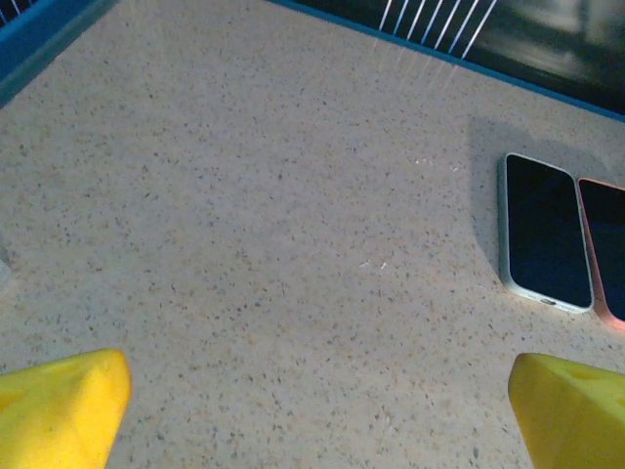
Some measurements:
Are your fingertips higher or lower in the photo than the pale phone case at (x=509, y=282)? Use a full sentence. In the photo, the fingertips appear lower than the pale phone case at (x=509, y=282).
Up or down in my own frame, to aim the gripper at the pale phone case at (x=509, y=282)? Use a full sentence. In the gripper's own frame, pointing straight at the pale phone case at (x=509, y=282) requires the gripper to move down.
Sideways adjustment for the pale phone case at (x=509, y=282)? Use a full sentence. Measured left/right from the fingertips, the pale phone case at (x=509, y=282) sits 14.8 centimeters right.
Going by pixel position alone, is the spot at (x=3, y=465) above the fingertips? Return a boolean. False.
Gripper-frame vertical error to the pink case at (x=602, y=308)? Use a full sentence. The gripper's vertical error to the pink case at (x=602, y=308), expressed in its own frame, is 11.5 centimeters down.
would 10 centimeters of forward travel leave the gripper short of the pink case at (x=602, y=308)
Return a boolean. true
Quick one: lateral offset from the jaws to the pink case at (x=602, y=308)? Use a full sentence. The sideways correction needed to align the end effector with the pink case at (x=602, y=308) is 22.5 centimeters right.
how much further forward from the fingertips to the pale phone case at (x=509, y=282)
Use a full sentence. The along-axis distance from the fingertips to the pale phone case at (x=509, y=282) works out to 17.9 centimeters.
